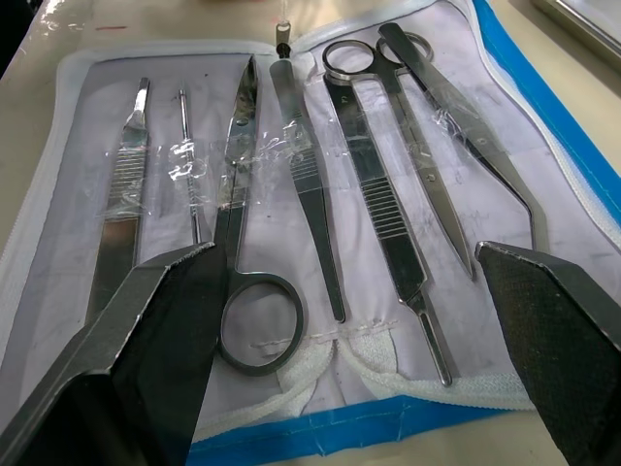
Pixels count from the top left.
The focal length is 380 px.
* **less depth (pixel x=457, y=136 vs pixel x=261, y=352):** pixel x=261, y=352
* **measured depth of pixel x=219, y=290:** 10.1 centimeters
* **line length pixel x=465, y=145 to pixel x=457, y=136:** 0.4 centimeters
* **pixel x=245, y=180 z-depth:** 12.2 centimeters
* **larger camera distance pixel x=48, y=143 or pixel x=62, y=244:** pixel x=48, y=143
